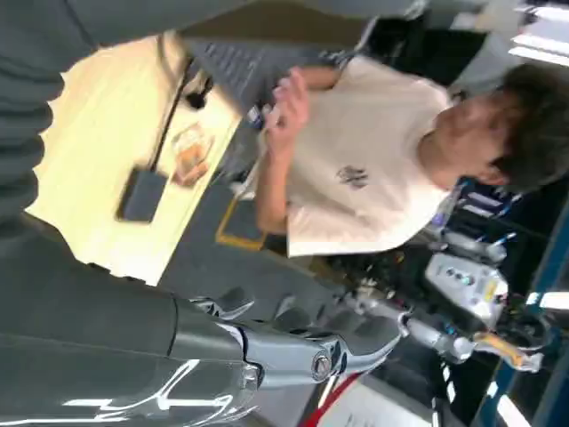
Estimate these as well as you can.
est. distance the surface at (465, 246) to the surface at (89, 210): 195.4cm.
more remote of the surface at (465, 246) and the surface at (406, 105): The surface at (465, 246).
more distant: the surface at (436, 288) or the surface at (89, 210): The surface at (436, 288).
